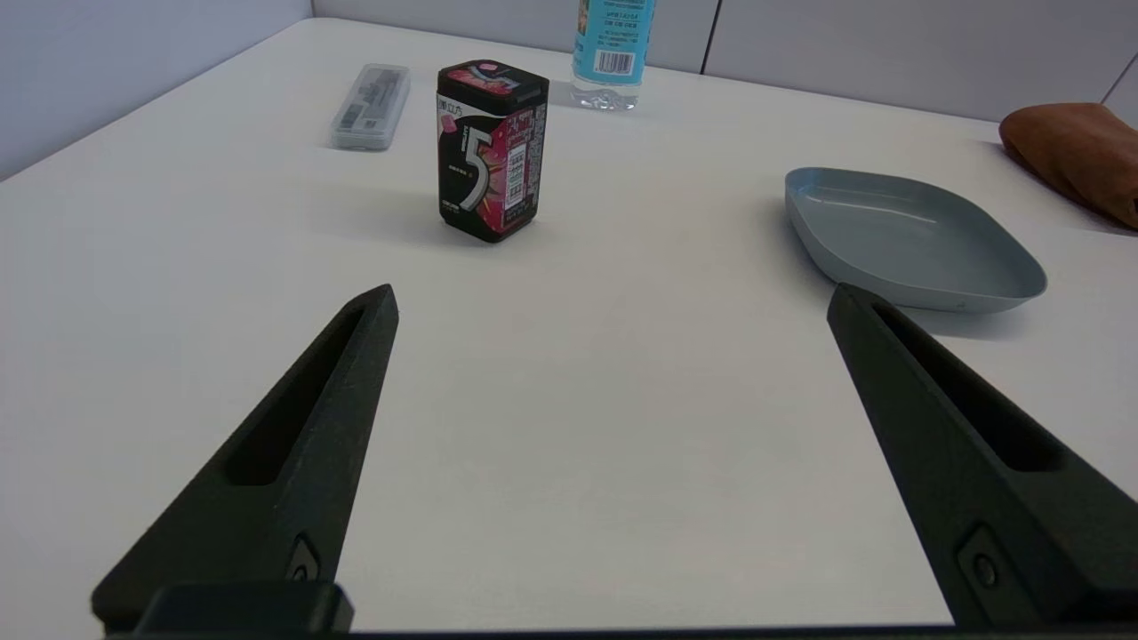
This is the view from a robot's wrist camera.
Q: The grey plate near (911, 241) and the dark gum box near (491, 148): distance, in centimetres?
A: 27.6
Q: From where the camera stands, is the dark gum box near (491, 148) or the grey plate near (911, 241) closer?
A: dark gum box
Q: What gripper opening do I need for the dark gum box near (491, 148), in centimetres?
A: 5.3
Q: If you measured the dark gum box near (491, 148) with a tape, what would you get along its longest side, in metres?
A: 0.089
